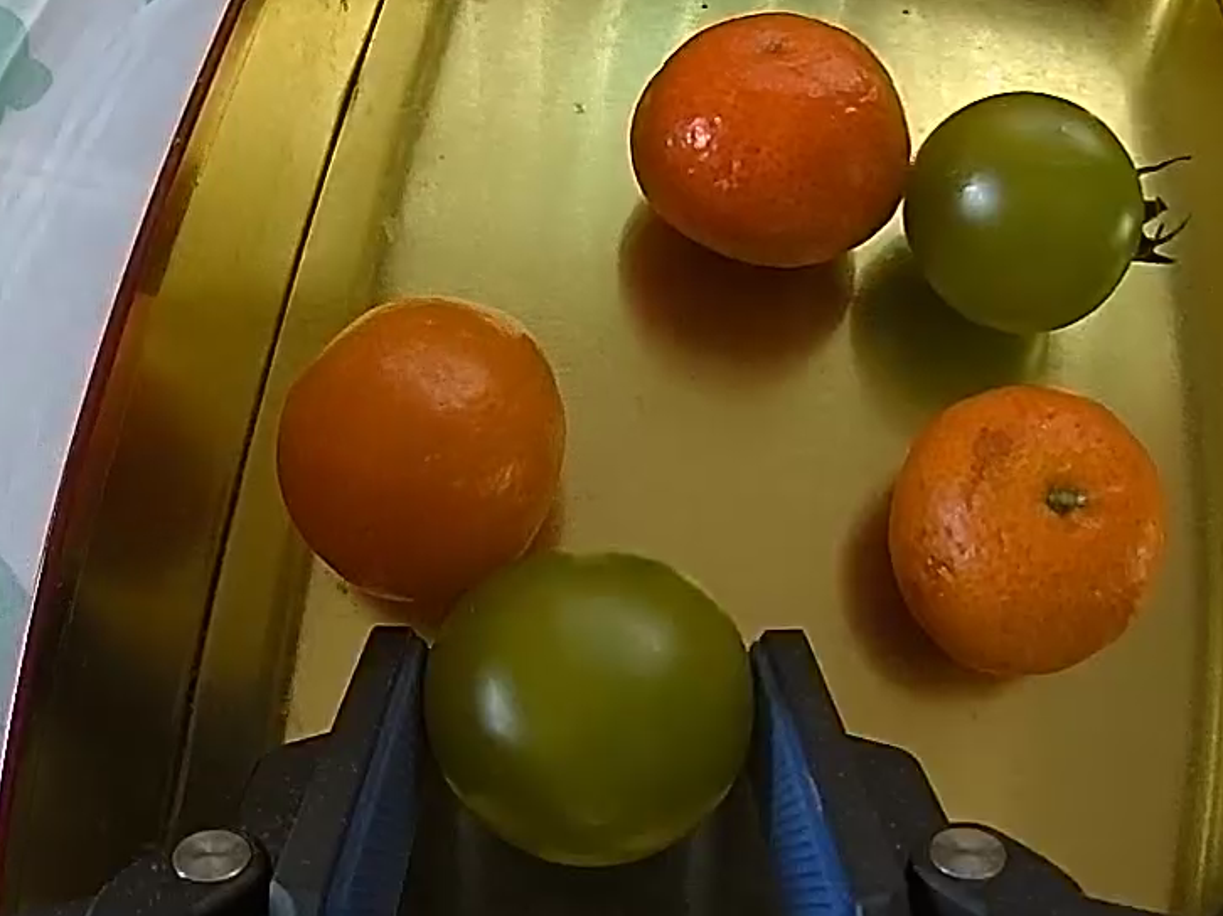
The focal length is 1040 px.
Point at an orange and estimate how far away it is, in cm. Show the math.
Pixel: (765, 133)
Edges: (637, 105), (905, 172)
Span in the image = √((905 - 637)² + (172 - 105)²) = 276 px
Real span ≈ 3.9 cm
Distance = focal length × real span / span in the image = 1040 × 3.9 / 276 = 14.7 cm
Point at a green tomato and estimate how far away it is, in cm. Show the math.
Pixel: (588, 689)
Edges: (425, 708), (752, 708)
Span in the image = 752 - 425 = 327 px
Real span ≈ 3.5 cm
Distance = focal length × real span / span in the image = 1040 × 3.5 / 327 = 11.1 cm
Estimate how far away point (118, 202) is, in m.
0.166
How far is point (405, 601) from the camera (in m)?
0.124
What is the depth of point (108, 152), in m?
0.171
